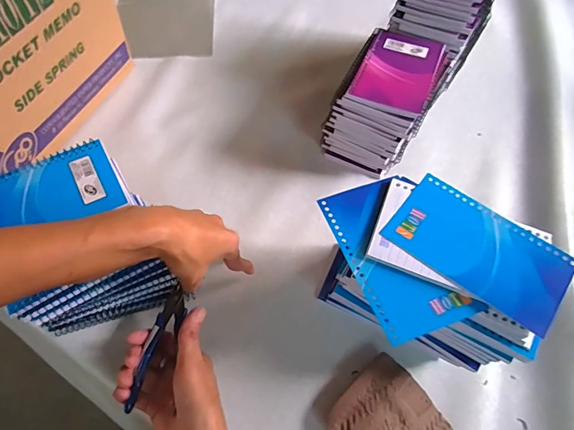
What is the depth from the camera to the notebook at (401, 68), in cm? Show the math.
Opposite edges: (410, 36), (382, 111)
Real size across the line of sight ~ 9.3 cm
Apparent size = sqrt((410 - 382)**2 + (111 - 36)**2) = 80 px
Focal length ~ 390 px
Distance = focal length * real size / apparent size = 390 * 9.3 / 80 = 45.3 cm
